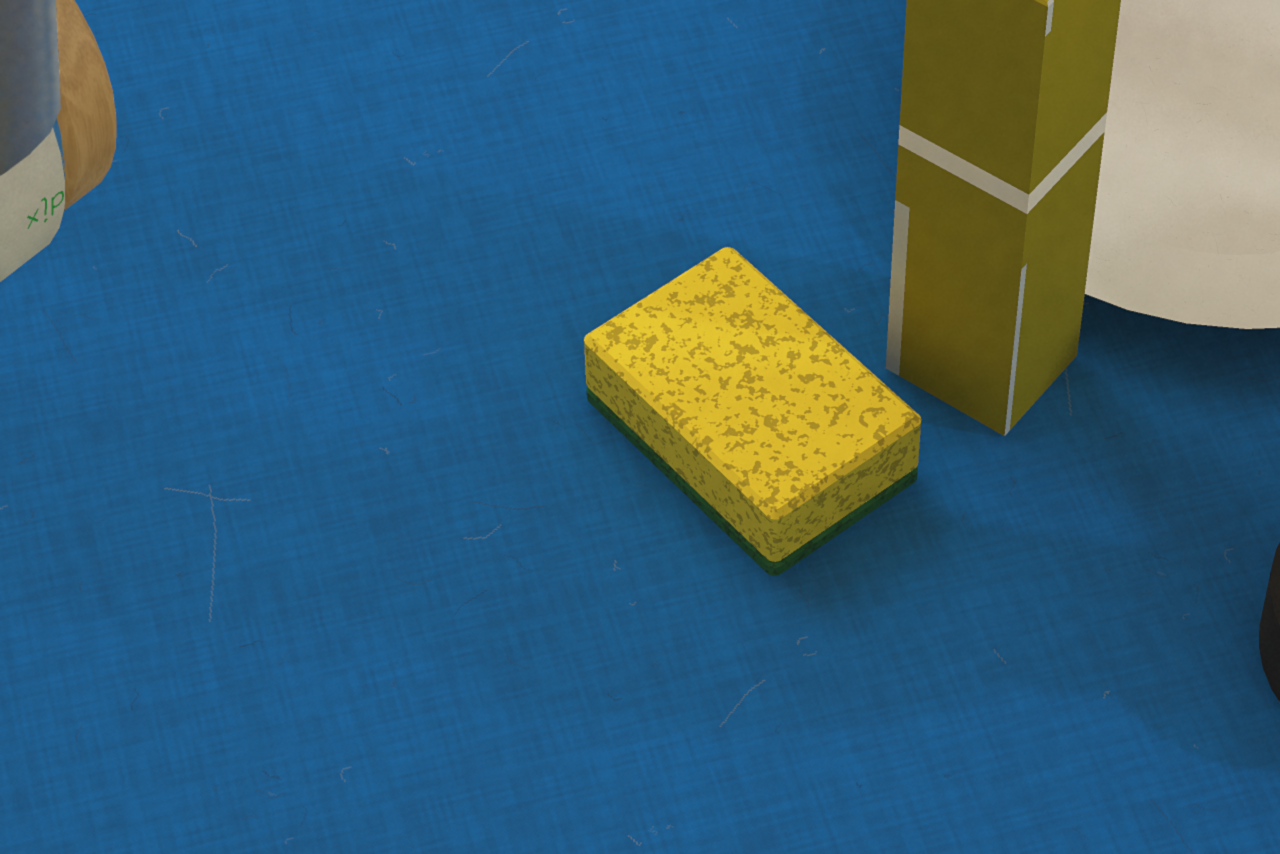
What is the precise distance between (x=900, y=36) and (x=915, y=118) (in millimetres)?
183

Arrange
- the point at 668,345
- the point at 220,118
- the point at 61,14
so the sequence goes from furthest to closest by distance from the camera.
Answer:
the point at 220,118 > the point at 668,345 > the point at 61,14

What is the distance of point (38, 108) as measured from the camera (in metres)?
0.584

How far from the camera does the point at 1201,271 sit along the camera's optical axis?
1.079 metres

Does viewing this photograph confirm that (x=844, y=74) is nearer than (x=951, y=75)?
No

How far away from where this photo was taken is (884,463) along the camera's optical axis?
102.0cm

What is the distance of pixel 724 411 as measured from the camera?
102.1cm

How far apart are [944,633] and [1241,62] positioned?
0.244 m

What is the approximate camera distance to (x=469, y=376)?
42.12 inches

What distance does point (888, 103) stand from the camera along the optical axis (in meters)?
1.137

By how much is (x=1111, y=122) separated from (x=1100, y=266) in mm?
71

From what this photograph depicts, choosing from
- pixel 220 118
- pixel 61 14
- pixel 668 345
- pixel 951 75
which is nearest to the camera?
pixel 61 14

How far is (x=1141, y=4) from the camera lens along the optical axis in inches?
45.52

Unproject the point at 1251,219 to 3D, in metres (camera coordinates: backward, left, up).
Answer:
(-1.098, -0.190, 0.064)

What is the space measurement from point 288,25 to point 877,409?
266 millimetres

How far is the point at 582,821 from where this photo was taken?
97.2cm

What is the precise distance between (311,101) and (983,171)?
265 millimetres

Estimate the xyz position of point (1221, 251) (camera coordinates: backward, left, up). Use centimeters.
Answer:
(-109.0, -17.9, 5.4)

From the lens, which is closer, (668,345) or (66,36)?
(66,36)

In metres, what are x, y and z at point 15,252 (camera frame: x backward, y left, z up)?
(-0.680, 0.120, 0.034)

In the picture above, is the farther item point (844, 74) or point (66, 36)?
point (844, 74)

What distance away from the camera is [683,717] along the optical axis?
992 millimetres

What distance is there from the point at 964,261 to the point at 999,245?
0.018 m
